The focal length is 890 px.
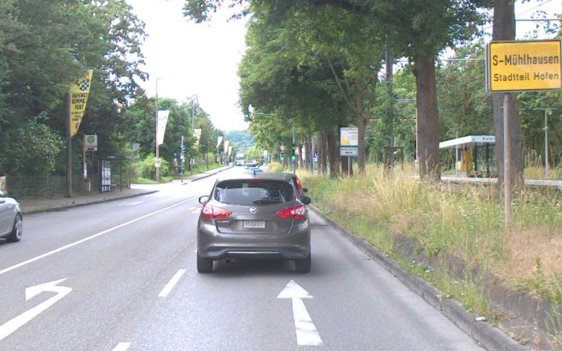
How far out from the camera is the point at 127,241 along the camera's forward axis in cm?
1948

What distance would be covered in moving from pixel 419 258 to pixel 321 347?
634 centimetres

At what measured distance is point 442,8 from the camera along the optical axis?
777 inches

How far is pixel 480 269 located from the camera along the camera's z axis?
1036cm

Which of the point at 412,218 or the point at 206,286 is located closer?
the point at 206,286

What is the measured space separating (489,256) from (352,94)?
32138 millimetres

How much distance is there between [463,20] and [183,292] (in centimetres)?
1089

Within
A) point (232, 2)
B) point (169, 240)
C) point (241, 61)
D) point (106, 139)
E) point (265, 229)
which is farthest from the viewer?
point (106, 139)

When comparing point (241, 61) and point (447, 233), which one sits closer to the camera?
point (447, 233)

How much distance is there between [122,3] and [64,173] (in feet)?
44.1

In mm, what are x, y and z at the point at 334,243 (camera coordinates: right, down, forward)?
(1167, 1419, 19418)

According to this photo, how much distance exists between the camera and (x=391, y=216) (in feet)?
57.4

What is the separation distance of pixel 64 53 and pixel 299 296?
36919 millimetres

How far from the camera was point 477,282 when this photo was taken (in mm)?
9183

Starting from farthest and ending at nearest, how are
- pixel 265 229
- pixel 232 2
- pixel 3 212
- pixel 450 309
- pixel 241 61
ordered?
pixel 241 61, pixel 232 2, pixel 3 212, pixel 265 229, pixel 450 309

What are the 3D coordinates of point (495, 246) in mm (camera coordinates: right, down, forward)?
(2442, 777, 10123)

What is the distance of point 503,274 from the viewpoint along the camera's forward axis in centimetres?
931

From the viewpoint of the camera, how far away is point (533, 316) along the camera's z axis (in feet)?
26.7

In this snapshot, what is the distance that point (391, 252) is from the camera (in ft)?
49.4

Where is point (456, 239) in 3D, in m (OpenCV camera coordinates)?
(2.40, 0.83, 12.16)

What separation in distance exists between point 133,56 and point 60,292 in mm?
48488

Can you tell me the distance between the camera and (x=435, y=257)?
13.0 metres

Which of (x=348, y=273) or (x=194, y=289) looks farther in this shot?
(x=348, y=273)
